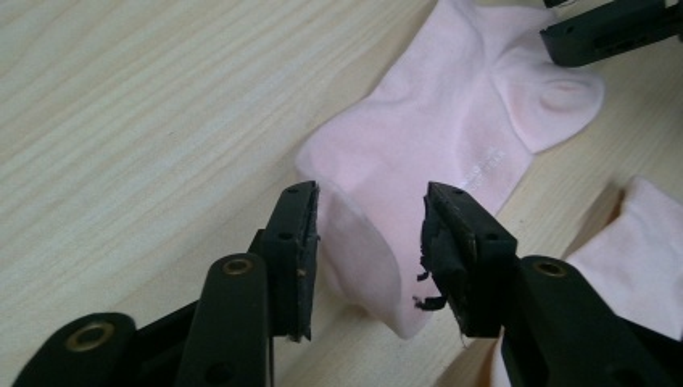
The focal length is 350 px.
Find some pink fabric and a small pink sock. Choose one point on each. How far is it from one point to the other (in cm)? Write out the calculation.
Pink fabric: at (629, 262), depth ≈ 15.3 cm
Small pink sock: at (472, 104), depth ≈ 16.0 cm
Offset in the image plane ≈ 9.8 cm
Depth offset = 16.0 − 15.3 = 0.7 cm
Total distance = √(offset in the image plane² + depth offset²) = √(9.8² + 0.7²) = 9.8 cm
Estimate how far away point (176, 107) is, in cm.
14.4
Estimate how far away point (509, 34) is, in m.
0.172
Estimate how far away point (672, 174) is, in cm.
17.8
